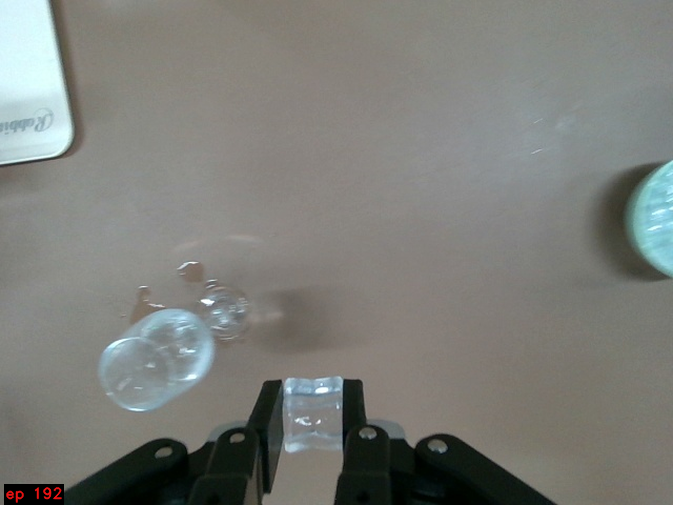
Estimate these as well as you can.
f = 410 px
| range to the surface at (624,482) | 50.4 cm. |
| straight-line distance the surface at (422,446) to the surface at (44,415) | 65.3 cm. |
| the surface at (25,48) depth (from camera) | 50.1 cm. |
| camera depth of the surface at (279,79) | 48.2 cm. |
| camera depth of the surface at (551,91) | 45.8 cm. |
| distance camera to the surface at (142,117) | 50.1 cm. |
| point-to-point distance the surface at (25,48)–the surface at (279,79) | 32.1 cm. |
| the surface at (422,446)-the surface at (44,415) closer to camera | The surface at (422,446). |
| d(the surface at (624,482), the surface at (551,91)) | 48.6 cm. |
